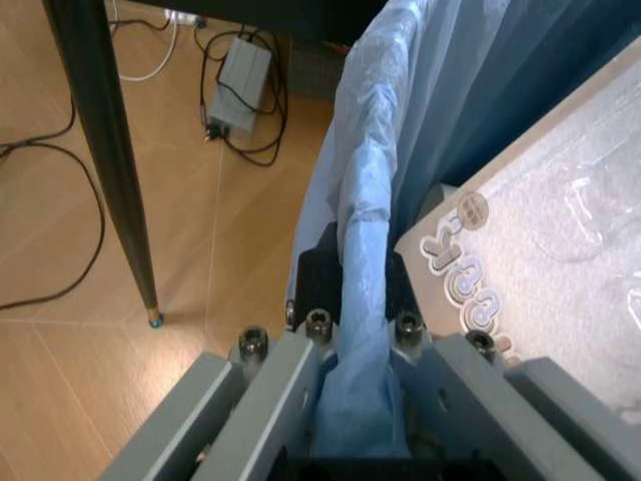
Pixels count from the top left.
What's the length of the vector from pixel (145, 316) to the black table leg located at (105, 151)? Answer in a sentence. The distance from pixel (145, 316) to the black table leg located at (105, 151) is 0.472 m.
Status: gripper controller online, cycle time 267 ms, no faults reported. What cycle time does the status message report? 267 ms
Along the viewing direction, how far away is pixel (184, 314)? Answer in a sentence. Judging by eye, pixel (184, 314) is 0.772 m from the camera.
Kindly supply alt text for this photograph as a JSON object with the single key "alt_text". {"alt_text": "Grey gripper fingers grasping bunched blue plastic above a light brown floor with cables and a black furniture leg"}
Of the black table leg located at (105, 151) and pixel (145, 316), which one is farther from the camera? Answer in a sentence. Looking at pixel (145, 316) and the black table leg located at (105, 151), the one further back is pixel (145, 316).
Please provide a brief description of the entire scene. A gripper with grey fingers is holding a bunched piece of translucent blue plastic above a light brown, wood-like floor. A black furniture leg stands to the left, and a grey box with black cables lies on the floor behind it. To the right is a light-coloured, shiny surface with raised lettering along its edge.
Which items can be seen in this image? The image shows gripper fingers, translucent blue plastic, a black furniture leg, a grey box, several cables, and a pale item with raised lettering.
